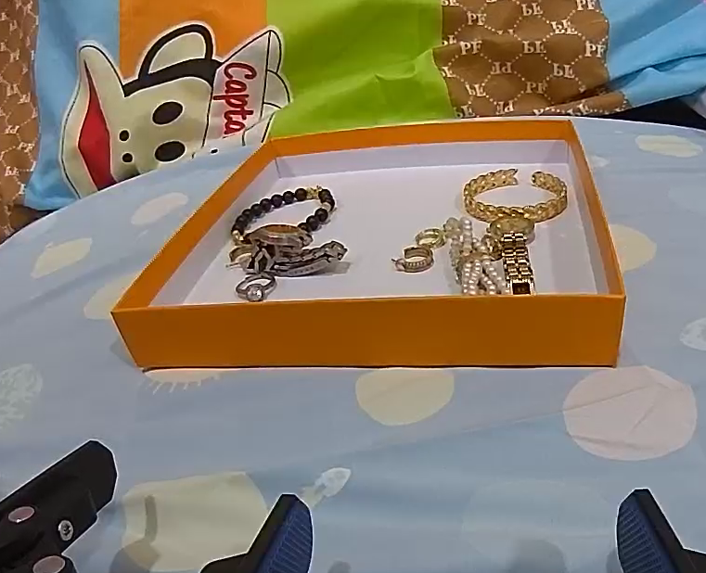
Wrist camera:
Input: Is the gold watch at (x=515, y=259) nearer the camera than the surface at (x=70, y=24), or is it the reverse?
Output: The gold watch at (x=515, y=259).
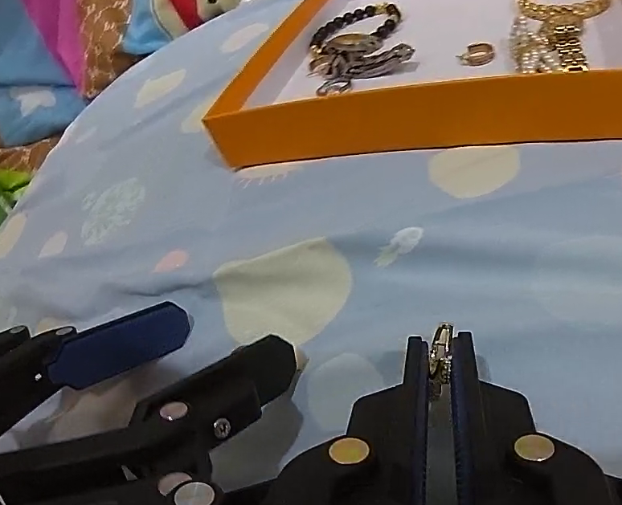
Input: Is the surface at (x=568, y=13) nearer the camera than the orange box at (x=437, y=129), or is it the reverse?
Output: The orange box at (x=437, y=129).
